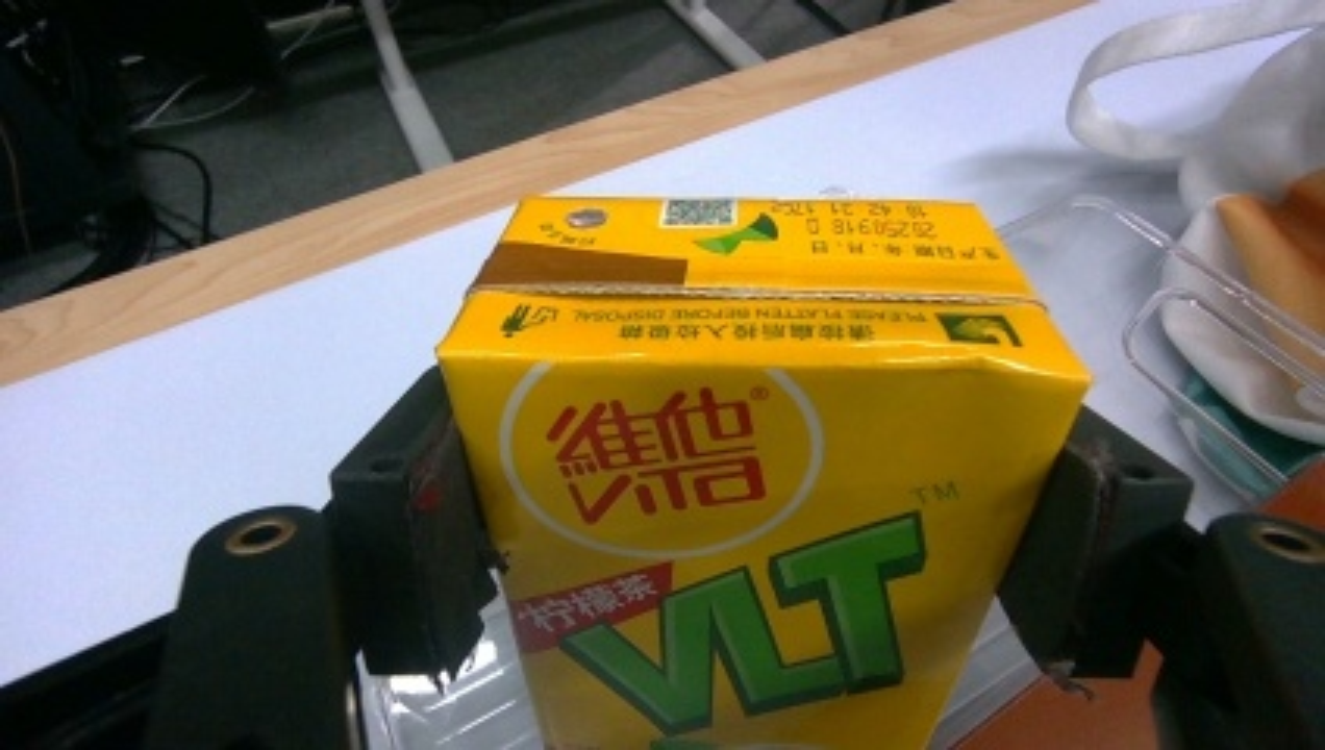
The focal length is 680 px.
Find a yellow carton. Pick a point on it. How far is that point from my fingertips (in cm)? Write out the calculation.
Where the fingertips would meet: at (720, 421), depth ≈ 11.4 cm
Yellow carton: at (767, 382), depth ≈ 7.1 cm
Forward = object depth − fingertip depth = 7.1 − 11.4 = -4.3 cm
Right of the fingertips ≈ 0.1 cm
Down from the fingertips ≈ -0.7 cm
Distance = √(forward² + right² + down²) = √((-4.3)² + 0.1² + (-0.7)²) = 4.4 cm
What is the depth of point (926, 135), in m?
0.362
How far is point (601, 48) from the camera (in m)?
1.670
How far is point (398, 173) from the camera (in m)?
1.390
